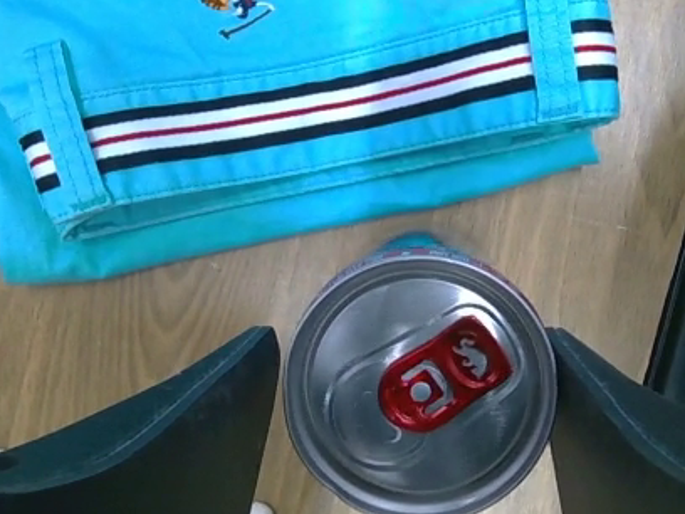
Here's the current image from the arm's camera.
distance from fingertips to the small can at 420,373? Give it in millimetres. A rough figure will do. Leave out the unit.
21
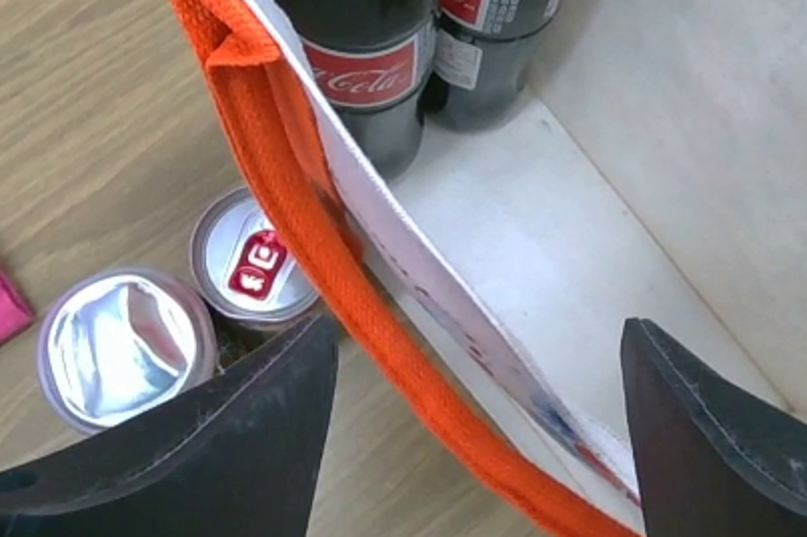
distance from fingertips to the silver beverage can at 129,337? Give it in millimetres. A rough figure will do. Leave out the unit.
155
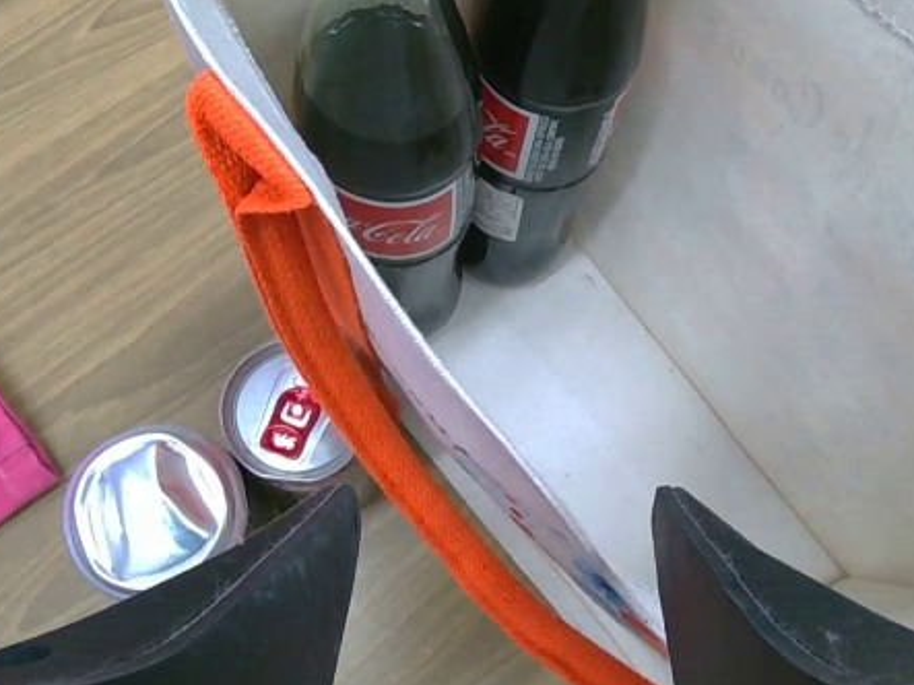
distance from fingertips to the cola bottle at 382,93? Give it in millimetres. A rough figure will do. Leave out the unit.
132
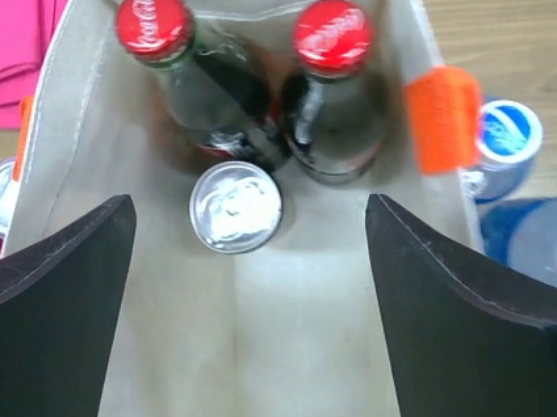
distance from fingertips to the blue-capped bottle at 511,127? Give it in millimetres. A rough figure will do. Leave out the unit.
148
